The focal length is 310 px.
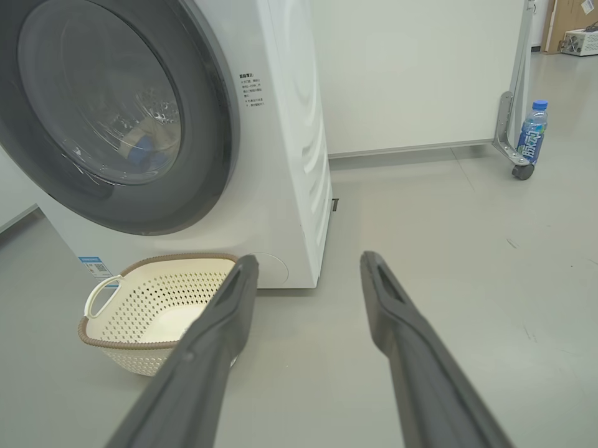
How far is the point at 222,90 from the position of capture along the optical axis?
455mm

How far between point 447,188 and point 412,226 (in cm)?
27.3

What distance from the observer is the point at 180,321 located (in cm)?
74.4

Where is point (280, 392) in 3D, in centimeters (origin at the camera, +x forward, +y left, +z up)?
(54.8, 3.6, -31.2)

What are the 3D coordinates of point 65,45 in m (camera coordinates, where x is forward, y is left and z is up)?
(0.554, 0.404, 0.309)

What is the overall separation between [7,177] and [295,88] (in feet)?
4.783

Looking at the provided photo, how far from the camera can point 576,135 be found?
1238 mm

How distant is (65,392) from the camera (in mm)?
628

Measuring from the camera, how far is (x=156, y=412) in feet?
0.198

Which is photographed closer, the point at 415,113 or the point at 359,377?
the point at 359,377

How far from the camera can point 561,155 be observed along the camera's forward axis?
1.119m

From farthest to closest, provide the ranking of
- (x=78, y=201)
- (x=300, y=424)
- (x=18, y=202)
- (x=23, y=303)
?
(x=18, y=202) → (x=23, y=303) → (x=78, y=201) → (x=300, y=424)

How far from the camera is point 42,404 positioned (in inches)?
24.06

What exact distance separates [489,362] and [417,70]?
3.059ft

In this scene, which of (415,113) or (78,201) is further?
(415,113)

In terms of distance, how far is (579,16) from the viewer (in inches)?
97.14

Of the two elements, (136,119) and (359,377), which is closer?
(359,377)

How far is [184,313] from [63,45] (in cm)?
58.2

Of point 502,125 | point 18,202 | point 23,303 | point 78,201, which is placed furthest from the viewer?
point 18,202

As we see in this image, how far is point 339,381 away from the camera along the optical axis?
0.545 meters

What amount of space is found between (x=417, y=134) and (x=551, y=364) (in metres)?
0.891

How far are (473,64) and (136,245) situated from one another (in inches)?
45.26

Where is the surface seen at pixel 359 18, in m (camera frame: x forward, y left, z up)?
(1.000, -0.189, 0.644)
